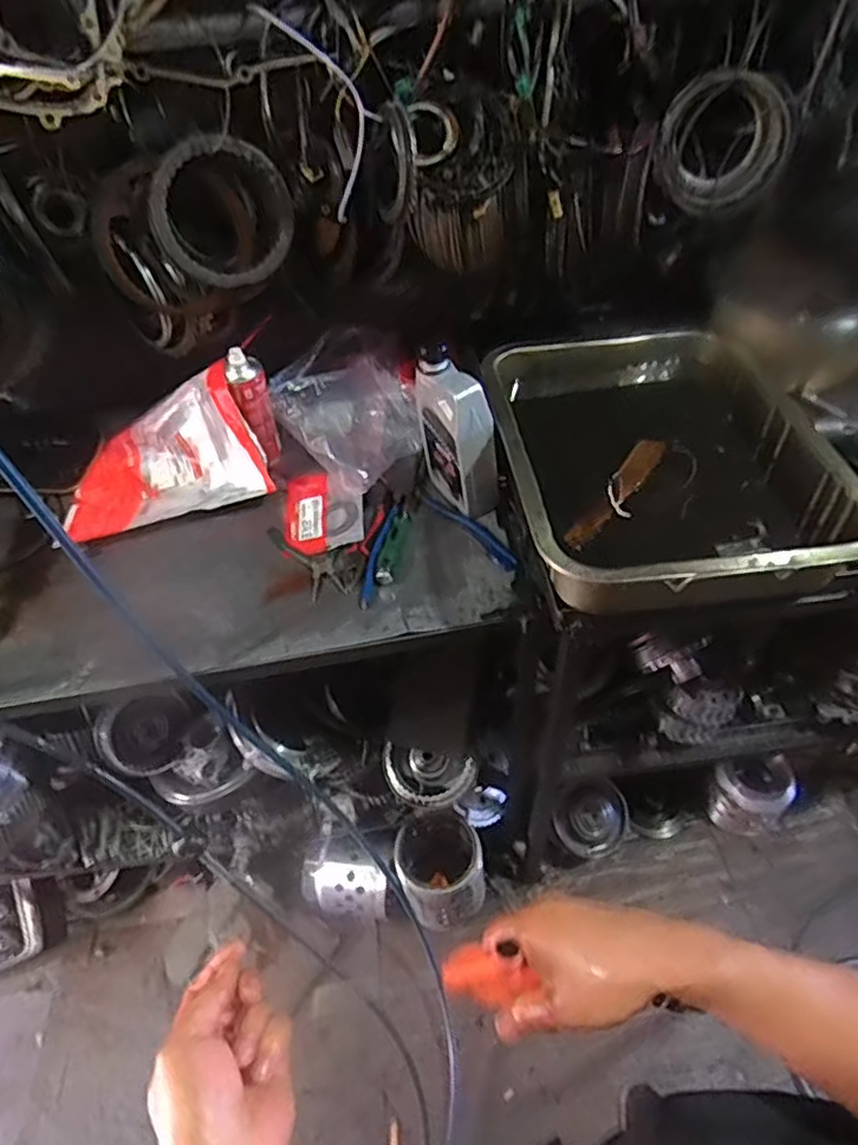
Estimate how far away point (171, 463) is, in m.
0.958
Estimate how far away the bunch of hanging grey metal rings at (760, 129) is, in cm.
87.5
